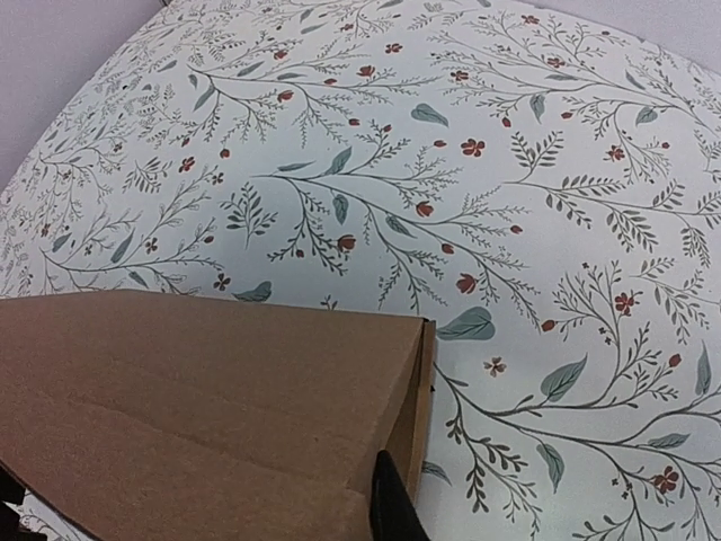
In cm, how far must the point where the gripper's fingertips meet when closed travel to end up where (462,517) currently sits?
11.2

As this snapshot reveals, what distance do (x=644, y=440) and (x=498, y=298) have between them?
0.12 m

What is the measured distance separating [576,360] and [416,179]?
0.15 meters

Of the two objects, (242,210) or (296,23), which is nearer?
(242,210)

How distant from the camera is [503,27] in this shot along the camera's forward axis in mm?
301

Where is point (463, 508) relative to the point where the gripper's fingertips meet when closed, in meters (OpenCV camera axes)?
(0.050, 0.069, 0.070)

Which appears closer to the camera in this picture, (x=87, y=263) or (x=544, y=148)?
(x=544, y=148)

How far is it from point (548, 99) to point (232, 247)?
26.1 cm

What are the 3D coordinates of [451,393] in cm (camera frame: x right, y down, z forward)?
(4.6, 6.5, 19.0)

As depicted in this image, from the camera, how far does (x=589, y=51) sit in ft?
0.89

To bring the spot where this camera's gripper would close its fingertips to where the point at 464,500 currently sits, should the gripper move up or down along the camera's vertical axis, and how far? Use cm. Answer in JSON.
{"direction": "down", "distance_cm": 6.5}

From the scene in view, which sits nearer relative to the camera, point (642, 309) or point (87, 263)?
point (642, 309)

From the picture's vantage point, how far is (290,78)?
321 millimetres

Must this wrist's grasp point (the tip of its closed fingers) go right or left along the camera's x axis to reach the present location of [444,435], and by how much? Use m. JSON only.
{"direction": "right", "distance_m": 0.041}

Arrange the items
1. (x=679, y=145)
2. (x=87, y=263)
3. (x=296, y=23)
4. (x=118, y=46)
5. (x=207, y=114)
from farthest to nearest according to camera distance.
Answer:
(x=118, y=46), (x=296, y=23), (x=207, y=114), (x=87, y=263), (x=679, y=145)

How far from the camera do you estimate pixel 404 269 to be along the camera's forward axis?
22.3 cm

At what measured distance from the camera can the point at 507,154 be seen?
24.1 cm

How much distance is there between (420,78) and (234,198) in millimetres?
177

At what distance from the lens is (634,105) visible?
239 millimetres

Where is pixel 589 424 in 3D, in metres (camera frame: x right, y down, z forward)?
(0.119, 0.082, 0.166)

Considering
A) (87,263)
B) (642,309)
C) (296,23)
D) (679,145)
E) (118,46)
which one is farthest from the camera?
(118,46)

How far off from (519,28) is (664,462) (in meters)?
0.37

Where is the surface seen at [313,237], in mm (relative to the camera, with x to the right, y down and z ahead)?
(-31, -20, 244)

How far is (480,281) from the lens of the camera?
0.692 feet

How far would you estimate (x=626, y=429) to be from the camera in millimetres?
159

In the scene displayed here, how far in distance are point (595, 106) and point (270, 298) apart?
0.916 feet

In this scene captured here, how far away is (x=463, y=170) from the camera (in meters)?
0.24
